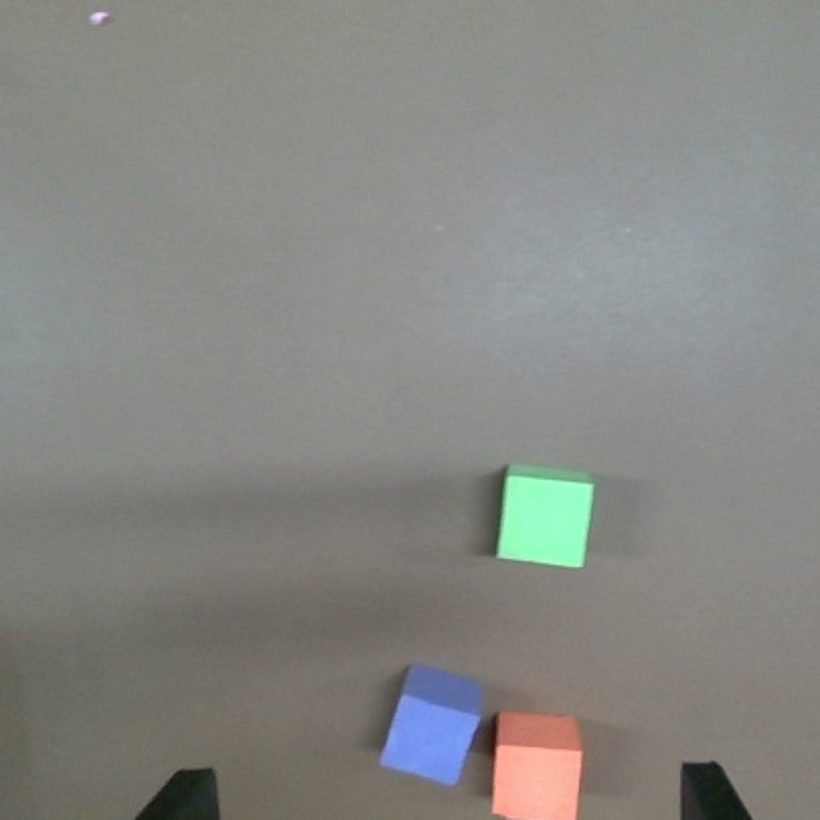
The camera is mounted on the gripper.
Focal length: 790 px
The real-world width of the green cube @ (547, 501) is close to 6cm.
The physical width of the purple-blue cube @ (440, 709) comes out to 6cm.
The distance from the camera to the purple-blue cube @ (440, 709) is 57cm.
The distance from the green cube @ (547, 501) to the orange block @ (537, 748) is 19cm.
